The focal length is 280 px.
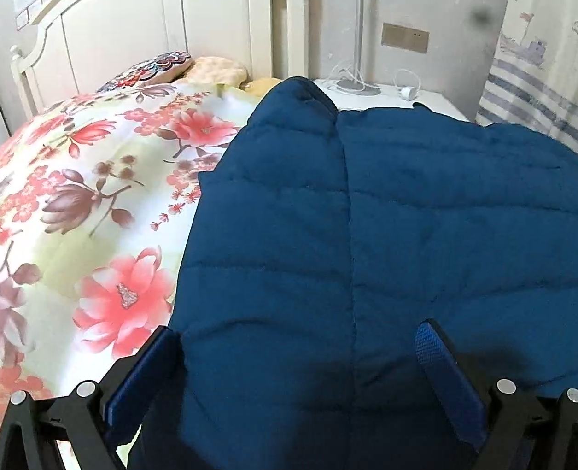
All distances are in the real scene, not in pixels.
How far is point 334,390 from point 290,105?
7.17 inches

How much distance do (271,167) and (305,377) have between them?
4.39 inches

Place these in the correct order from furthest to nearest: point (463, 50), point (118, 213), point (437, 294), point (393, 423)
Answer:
point (463, 50)
point (118, 213)
point (437, 294)
point (393, 423)

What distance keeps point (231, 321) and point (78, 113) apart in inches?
14.07

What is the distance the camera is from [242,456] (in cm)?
7.4

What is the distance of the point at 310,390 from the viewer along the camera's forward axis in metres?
0.09

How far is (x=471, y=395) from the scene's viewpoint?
0.194 feet

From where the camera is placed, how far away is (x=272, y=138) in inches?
6.76

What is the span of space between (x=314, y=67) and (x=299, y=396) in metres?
1.07

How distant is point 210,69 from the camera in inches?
30.64

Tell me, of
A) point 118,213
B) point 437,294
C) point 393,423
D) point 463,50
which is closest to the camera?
point 393,423

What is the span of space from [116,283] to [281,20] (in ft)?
3.28

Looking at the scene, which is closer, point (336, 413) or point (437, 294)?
point (336, 413)

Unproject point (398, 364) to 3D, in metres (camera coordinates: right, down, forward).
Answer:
(0.041, 0.049, 0.094)

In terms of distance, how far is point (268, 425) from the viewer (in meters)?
0.08

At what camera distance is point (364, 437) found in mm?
78

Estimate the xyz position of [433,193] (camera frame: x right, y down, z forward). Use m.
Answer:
(0.080, -0.024, 0.143)

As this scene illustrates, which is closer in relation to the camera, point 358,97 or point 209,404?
point 209,404

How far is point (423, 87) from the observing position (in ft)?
2.97

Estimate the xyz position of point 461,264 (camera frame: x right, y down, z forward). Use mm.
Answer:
(81, 13, 116)

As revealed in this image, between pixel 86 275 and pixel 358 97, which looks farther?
pixel 358 97

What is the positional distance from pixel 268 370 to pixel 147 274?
0.386 feet

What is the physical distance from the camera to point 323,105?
8.35 inches
